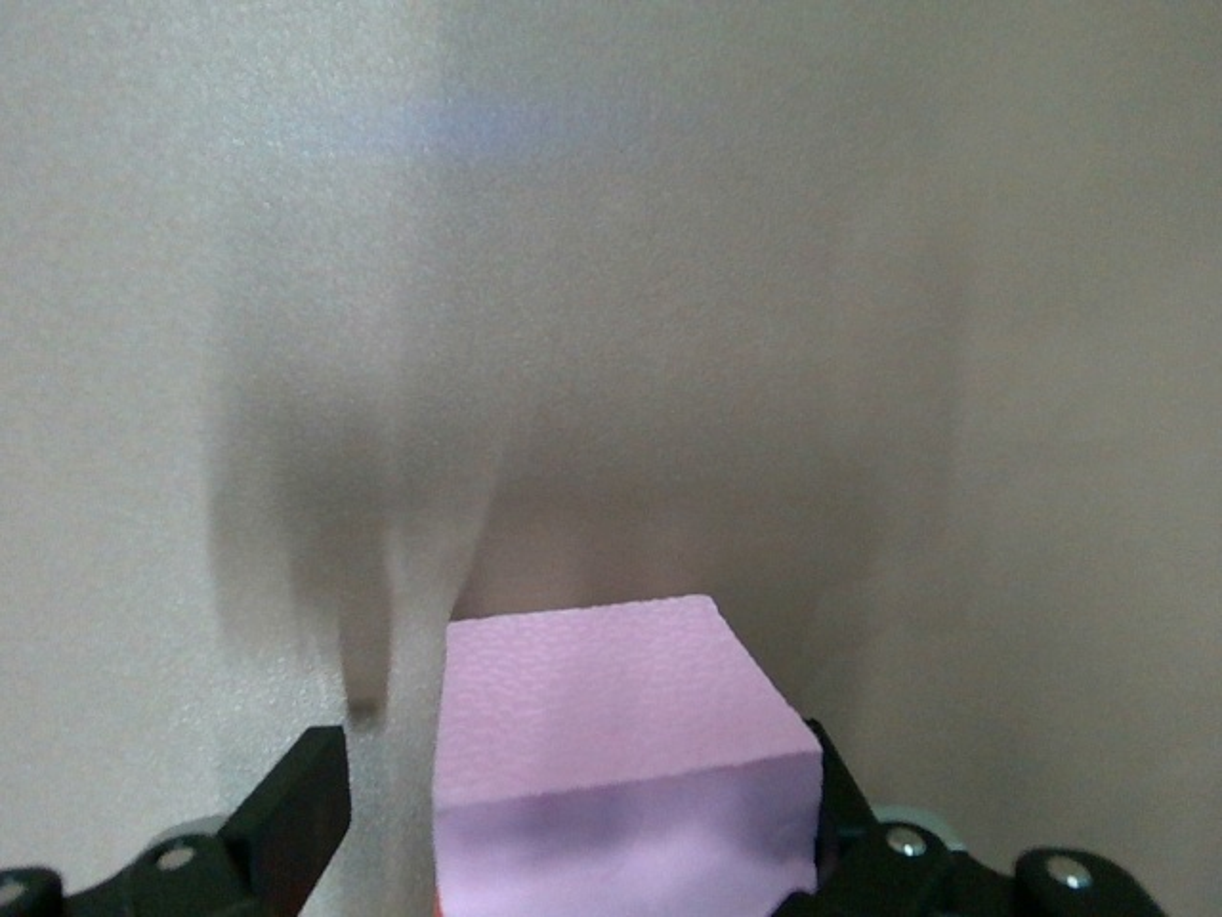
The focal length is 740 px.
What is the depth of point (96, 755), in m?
0.15
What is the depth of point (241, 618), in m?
0.15
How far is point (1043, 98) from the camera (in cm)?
15.1
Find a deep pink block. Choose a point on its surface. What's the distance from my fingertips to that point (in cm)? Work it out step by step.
Where the fingertips would meet: at (566, 730), depth: about 16.4 cm
Deep pink block: at (631, 772), depth: about 10.6 cm
Ahead = object depth - fingertip depth = 10.6 - 16.4 = -5.8 cm
Right of the fingertips: about 1.3 cm
Down from the fingertips: about -1.5 cm
Straight-line distance = sqrt(ahead^2 + right^2 + down^2) = sqrt((-5.8)^2 + 1.3^2 + (-1.5)^2) = 6.1 cm
